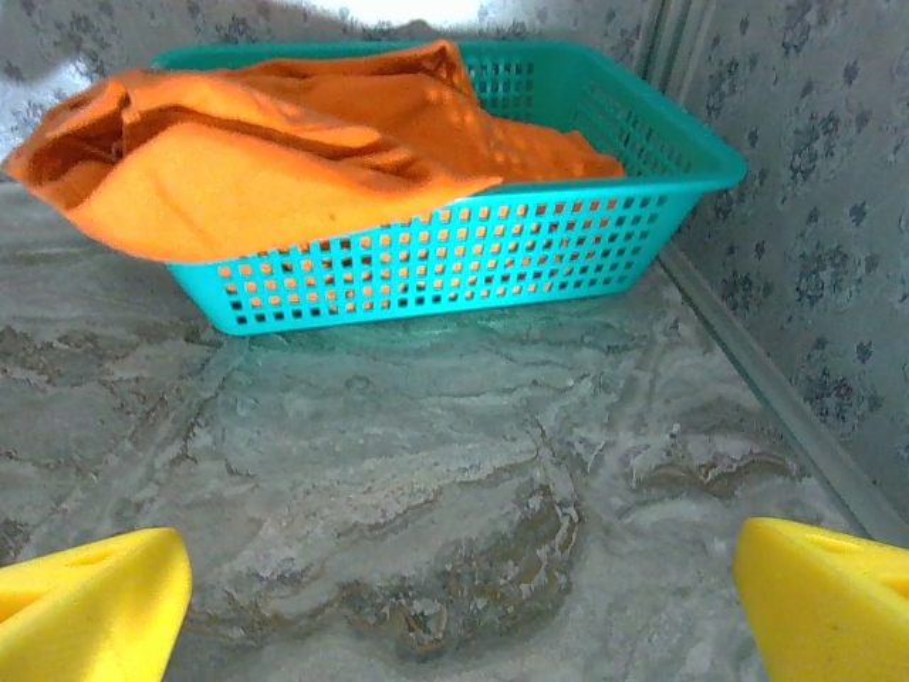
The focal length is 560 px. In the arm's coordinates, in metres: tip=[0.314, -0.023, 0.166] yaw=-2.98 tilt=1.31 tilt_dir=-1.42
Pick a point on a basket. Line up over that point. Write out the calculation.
Basket: pixel (469, 263)
Spot straight below the gripper: below the picture
Offset right in the picture ≈ 0.011 m
Offset up in the picture ≈ 0.227 m
Picture right, in the arm's axes = (cos(yaw), sin(yaw)) = (cos(-2.98), sin(-2.98)) = (-0.987, -0.161)
Picture up, in the arm's axes = (-sin(yaw), cos(yaw)) = (0.161, -0.987)
Move = offset right × picture right + offset up × picture up = 0.011 × (-0.987, -0.161) + 0.227 × (0.161, -0.987) = (0.026, -0.226) m
New position = tip + move = (0.314, -0.023) + (0.026, -0.226) = (0.340, -0.249) m
Length of the move = √(0.026² + (-0.226)²) = 0.227 m
Lined up before moving (within 0.02 m)? 0.227 ≥ 0.02, so no
